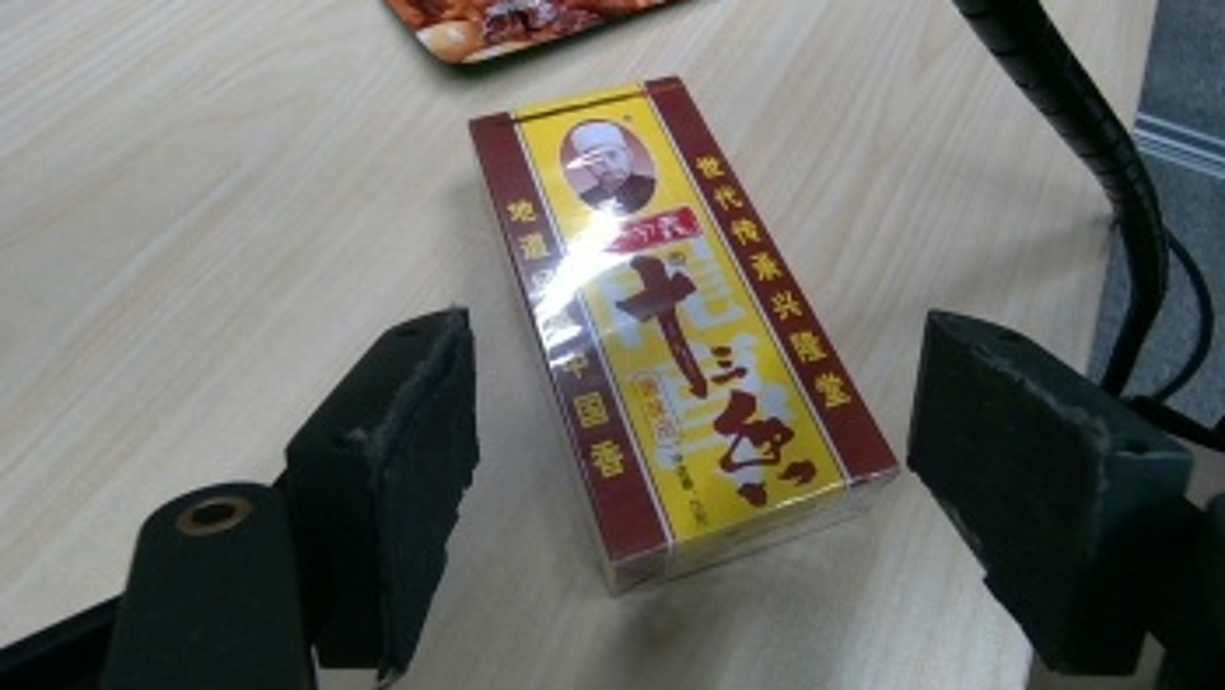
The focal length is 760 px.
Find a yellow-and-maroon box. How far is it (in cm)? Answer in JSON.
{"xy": [726, 436], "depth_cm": 14.8}
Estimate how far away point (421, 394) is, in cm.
8.2
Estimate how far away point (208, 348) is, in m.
0.183
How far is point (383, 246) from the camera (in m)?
0.201
